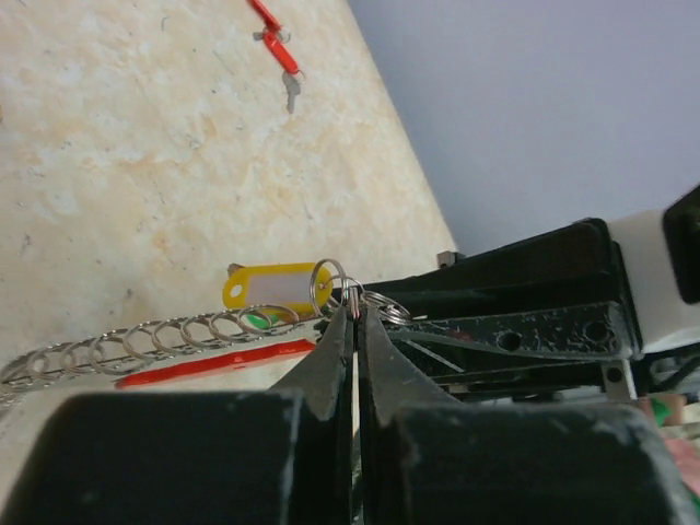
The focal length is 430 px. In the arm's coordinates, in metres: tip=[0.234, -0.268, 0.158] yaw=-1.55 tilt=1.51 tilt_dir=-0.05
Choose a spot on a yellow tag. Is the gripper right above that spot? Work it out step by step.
Yellow tag: at (280, 284)
Going straight down, the gripper lands at: (233, 364)
Offset right in the picture ≈ -0.013 m (as if seen from straight overhead; perspective puts the point's pixel right of the landing spot)
Offset up in the picture ≈ 0.019 m
Picture right, in the arm's axes = (cos(yaw), sin(yaw)) = (cos(-1.55), sin(-1.55)) = (0.021, -1.000)
Picture up, in the arm's axes = (-sin(yaw), cos(yaw)) = (1.000, 0.021)
Move = offset right × picture right + offset up × picture up = -0.013 × (0.021, -1.000) + 0.019 × (1.000, 0.021) = (0.019, 0.013) m
Goal = tip + move = (0.234, -0.268) + (0.019, 0.013) = (0.253, -0.255) m
Length of the move = √(0.019² + 0.013²) = 0.023 m
Lined up (within 0.02 m)? 0.023 ≥ 0.02, so no
